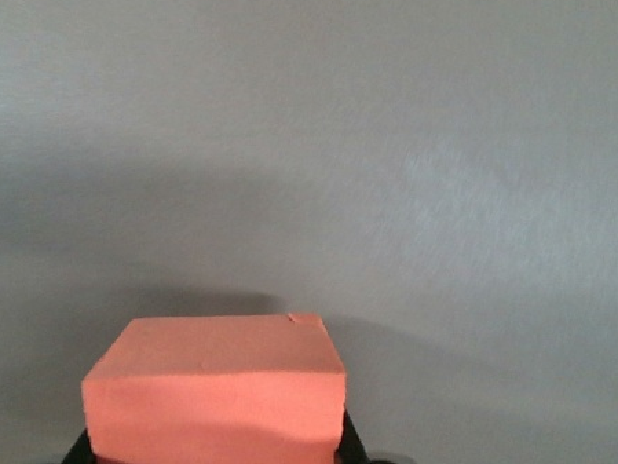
Q1. What's the distance to the orange block at [215, 422] from the camera position, in cm? A rough figure will do. Number only.
A1. 14

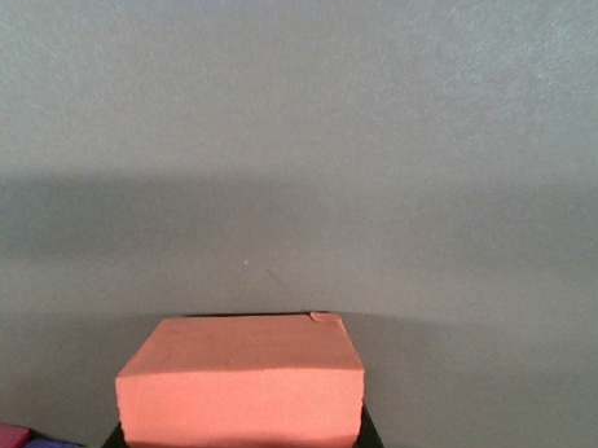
Q2. What's the distance to the orange block at [241, 417] from the camera position, in cm? A rough figure will do. Number only.
A2. 12

